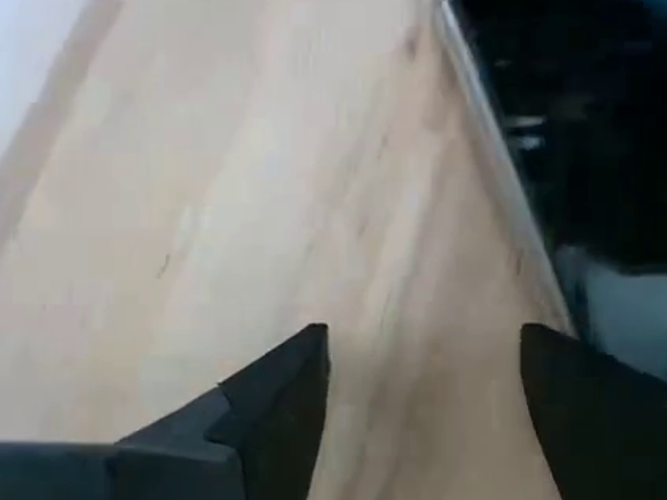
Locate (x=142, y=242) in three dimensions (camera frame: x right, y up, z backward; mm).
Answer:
(-48, 2, -133)

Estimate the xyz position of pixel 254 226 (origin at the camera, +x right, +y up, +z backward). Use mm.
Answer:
(-20, 6, -132)

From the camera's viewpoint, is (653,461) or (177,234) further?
(177,234)

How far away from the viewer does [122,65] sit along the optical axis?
0.15 m

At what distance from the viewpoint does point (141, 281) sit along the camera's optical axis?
0.13 metres

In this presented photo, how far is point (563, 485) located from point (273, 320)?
0.237 feet

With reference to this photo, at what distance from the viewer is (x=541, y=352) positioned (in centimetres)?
9.3

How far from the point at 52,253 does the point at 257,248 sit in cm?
5.2

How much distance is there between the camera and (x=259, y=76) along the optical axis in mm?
144

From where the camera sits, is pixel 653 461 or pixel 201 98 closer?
pixel 653 461

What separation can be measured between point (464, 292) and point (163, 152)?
3.41 inches

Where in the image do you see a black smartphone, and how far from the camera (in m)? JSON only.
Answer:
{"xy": [603, 119], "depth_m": 0.118}

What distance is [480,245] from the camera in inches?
4.96

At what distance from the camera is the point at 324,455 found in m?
0.12

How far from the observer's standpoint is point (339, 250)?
0.423 ft

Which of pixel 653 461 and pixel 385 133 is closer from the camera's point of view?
pixel 653 461

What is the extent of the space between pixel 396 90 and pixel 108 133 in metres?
0.08

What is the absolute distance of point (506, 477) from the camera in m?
0.11
